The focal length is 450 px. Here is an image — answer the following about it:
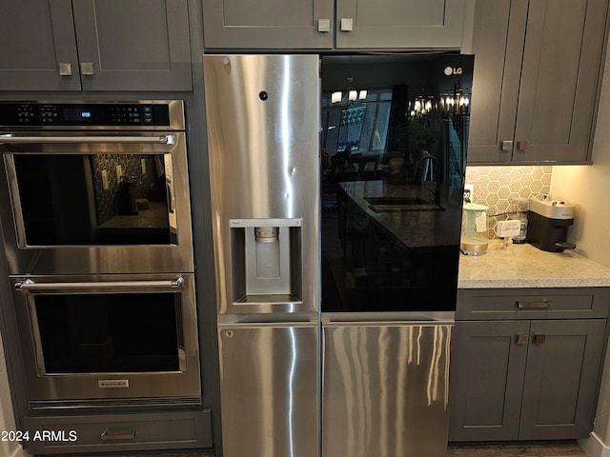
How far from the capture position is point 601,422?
6.78 ft

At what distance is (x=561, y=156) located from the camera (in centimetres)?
212

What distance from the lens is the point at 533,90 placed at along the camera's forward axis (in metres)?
2.05

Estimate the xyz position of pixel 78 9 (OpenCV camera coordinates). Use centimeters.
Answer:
(-85, -82, 167)

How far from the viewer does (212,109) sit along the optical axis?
1.61m

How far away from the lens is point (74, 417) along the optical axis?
2.01m

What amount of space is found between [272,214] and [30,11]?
118 cm

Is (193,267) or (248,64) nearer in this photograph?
(248,64)

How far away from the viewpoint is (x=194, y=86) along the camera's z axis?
5.76ft

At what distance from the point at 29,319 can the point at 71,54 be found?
1.11 metres

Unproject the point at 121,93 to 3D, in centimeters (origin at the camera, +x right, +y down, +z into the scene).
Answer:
(-72, -53, 176)

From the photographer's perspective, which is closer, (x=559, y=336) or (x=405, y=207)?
(x=405, y=207)

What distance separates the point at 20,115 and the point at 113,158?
38 centimetres

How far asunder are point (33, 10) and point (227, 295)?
4.25 feet

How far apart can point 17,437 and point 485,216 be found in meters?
2.52

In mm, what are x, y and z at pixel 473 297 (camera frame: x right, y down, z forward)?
(738, 303, 1959)

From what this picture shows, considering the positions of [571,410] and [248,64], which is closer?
[248,64]

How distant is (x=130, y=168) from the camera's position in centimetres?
177

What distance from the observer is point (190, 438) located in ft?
6.82

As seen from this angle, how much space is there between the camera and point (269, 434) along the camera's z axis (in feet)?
6.21

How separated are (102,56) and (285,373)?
1446 millimetres
